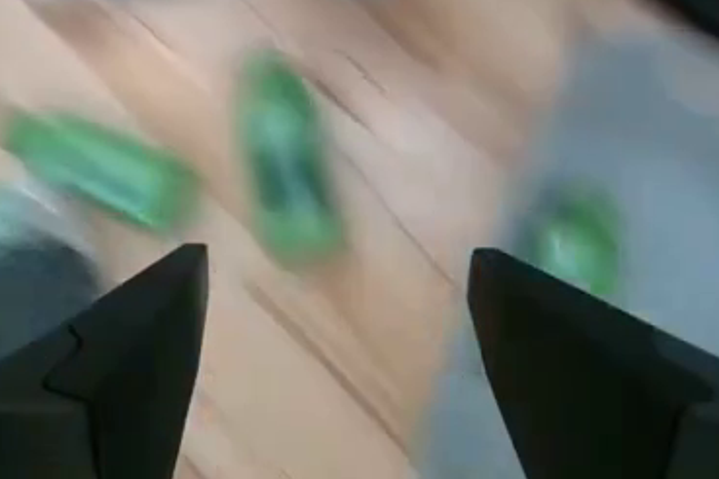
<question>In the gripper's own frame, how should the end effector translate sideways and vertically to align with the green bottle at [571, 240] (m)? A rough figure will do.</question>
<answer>right 0.12 meters, down 0.07 meters</answer>
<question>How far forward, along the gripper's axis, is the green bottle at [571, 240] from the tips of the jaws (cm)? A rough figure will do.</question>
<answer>roughly 15 centimeters</answer>
